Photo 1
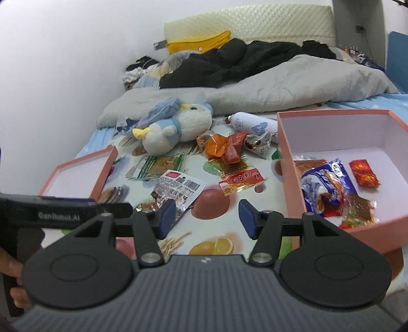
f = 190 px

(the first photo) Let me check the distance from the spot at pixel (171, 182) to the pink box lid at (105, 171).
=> around 25.5 cm
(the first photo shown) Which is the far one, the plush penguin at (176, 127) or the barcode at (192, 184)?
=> the plush penguin
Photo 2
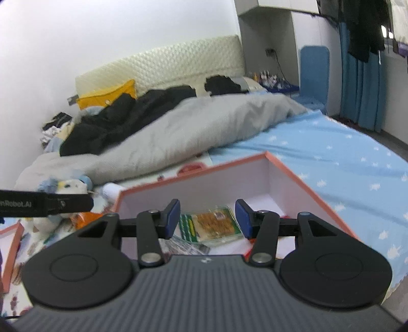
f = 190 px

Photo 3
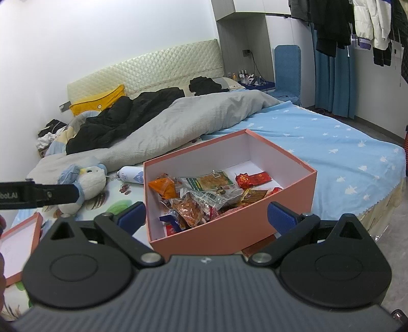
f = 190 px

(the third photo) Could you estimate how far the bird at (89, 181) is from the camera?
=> around 56.7 cm
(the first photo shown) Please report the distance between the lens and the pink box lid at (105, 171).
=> around 52.5 cm
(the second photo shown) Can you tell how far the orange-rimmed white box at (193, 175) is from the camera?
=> around 39.0 cm
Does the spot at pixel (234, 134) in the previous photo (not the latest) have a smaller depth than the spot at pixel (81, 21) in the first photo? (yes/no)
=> yes
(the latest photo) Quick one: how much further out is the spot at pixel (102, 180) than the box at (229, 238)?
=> around 30.0 cm
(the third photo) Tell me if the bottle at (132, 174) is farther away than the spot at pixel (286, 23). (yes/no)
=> no
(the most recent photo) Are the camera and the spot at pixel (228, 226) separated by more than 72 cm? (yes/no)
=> no
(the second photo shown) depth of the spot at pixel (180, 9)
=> around 151.2 cm
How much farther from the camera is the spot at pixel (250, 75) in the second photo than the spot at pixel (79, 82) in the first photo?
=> 74.2 cm
